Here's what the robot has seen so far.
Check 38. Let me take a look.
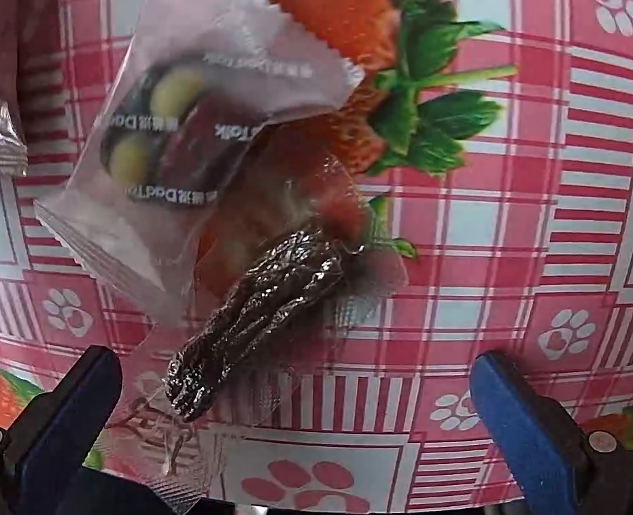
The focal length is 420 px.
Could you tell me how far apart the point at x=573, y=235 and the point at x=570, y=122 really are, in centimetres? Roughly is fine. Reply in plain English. Straight line: 3 centimeters.
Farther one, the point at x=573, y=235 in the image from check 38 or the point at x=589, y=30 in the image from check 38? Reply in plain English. The point at x=573, y=235 in the image from check 38.
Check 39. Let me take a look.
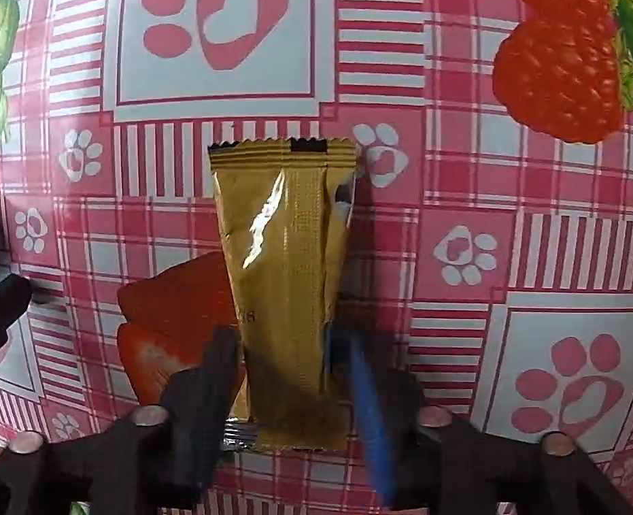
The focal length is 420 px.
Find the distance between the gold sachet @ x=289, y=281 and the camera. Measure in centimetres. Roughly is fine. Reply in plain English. Roughly 11 centimeters.
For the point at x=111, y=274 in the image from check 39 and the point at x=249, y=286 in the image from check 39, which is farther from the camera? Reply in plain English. The point at x=111, y=274 in the image from check 39 lies farther out.
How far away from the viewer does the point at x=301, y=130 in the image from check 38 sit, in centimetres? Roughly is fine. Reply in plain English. About 8 centimeters from the camera.
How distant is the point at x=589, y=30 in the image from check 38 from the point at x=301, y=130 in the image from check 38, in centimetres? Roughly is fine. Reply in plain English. 7 centimeters or so.
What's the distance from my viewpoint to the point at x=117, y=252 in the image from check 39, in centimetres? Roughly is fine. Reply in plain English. The depth is 15 centimeters.
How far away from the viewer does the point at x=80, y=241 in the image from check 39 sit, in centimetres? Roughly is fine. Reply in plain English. Maybe 15 centimeters.
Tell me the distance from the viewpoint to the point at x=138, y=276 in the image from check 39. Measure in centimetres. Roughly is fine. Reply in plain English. Looks like 15 centimeters.
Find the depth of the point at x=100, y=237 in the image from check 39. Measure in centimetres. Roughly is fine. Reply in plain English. I'd estimate 15 centimeters.
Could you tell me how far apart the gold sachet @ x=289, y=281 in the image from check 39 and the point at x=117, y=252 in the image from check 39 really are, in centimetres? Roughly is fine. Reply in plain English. About 8 centimeters.
